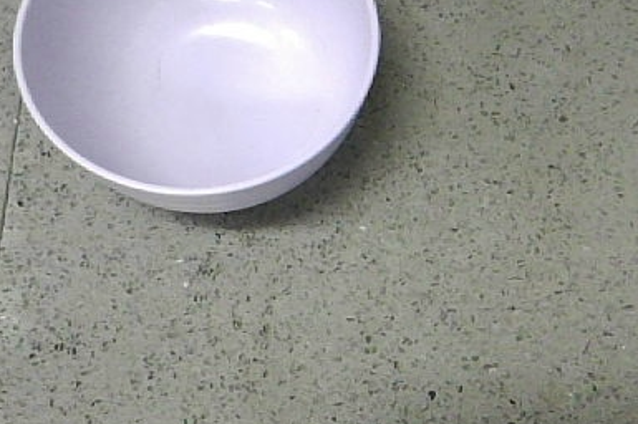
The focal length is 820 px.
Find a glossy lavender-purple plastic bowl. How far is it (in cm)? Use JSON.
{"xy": [198, 67], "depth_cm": 35.1}
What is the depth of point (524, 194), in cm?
34.7
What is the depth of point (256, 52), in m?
0.351
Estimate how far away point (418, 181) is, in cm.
34.8
